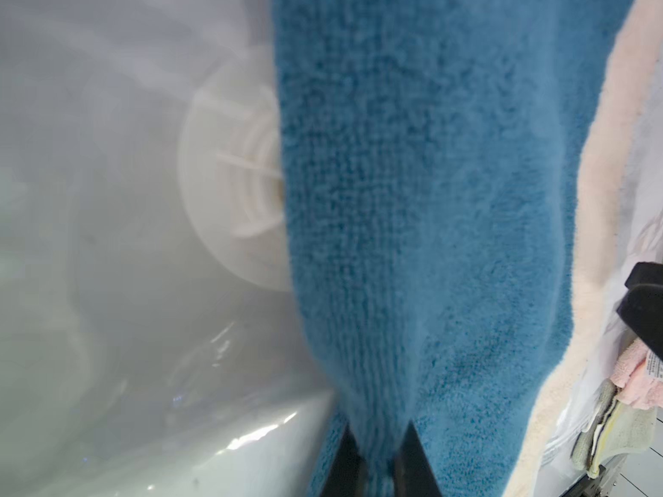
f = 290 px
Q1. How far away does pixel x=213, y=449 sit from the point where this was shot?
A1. ~90 mm.

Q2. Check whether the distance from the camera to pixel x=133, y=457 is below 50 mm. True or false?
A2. False.

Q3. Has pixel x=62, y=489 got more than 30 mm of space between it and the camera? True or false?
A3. True.

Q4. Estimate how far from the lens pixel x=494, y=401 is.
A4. ~113 mm.

